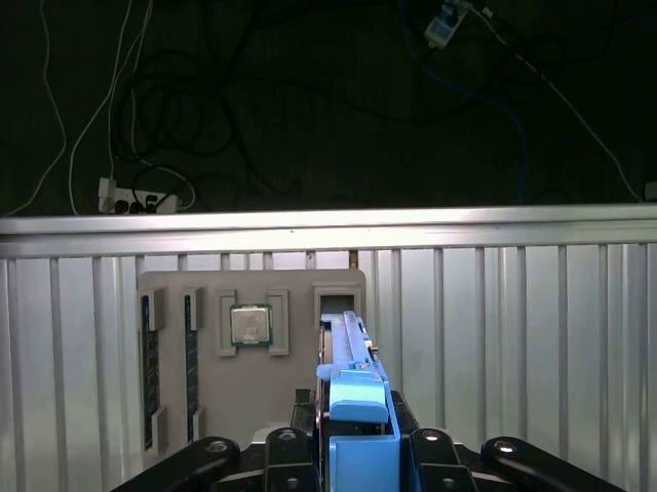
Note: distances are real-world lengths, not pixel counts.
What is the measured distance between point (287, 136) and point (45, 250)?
920 millimetres

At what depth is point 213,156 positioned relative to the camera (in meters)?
1.212

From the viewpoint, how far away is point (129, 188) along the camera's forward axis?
3.960 feet

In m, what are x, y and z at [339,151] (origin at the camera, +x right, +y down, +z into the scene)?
(0.032, -0.302, 1.224)

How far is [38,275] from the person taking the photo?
37.5 cm

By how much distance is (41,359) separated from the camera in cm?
37.8

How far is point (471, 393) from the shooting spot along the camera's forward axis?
0.388 meters

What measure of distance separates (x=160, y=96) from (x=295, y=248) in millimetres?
1057

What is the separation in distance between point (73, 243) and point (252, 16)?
108.2cm

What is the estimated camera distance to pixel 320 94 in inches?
47.94

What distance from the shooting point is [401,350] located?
1.265 ft

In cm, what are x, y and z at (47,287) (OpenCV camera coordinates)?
(-26.3, 3.4, 37.6)

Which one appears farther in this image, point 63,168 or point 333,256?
point 63,168

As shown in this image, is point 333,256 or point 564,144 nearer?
point 333,256

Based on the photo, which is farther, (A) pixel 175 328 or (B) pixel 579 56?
(B) pixel 579 56

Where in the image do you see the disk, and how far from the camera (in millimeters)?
(356,405), 122 millimeters

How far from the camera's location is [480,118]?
1.237 meters

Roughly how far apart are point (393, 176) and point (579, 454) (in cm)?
94.4
